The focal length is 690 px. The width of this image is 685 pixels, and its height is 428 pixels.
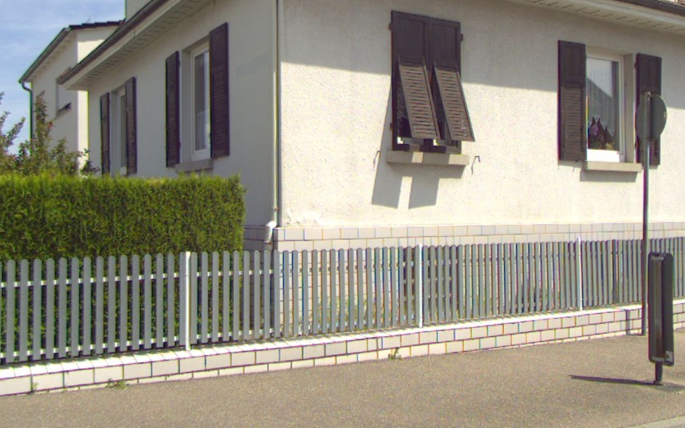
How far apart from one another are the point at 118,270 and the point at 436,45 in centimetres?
504

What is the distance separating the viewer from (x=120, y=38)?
11.2 meters

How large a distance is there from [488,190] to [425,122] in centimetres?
160

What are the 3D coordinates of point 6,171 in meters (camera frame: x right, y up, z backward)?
(-3.54, 0.43, -7.00)

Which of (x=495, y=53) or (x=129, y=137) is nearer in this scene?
(x=495, y=53)

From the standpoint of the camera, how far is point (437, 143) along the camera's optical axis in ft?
29.5

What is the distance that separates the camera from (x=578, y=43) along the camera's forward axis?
10.6 m

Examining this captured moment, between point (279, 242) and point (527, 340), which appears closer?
point (279, 242)

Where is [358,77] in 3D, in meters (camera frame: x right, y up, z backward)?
(0.18, 1.57, -8.29)

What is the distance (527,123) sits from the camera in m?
9.95

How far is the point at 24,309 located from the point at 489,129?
250 inches

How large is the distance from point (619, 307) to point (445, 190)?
8.90ft

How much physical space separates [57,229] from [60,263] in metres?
0.28

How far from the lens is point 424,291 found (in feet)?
25.0

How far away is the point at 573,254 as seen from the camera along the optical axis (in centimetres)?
904

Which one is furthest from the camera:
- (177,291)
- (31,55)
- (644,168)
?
(31,55)

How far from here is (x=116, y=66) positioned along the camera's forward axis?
42.0ft

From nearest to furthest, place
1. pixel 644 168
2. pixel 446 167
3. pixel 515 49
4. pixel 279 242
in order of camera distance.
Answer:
pixel 279 242, pixel 446 167, pixel 515 49, pixel 644 168

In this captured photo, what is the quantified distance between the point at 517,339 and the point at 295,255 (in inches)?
112

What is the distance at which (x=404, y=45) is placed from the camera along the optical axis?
28.3 feet

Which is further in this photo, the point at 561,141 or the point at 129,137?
the point at 129,137

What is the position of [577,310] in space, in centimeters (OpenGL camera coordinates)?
(289, -115, -886)

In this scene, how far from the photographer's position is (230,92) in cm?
861
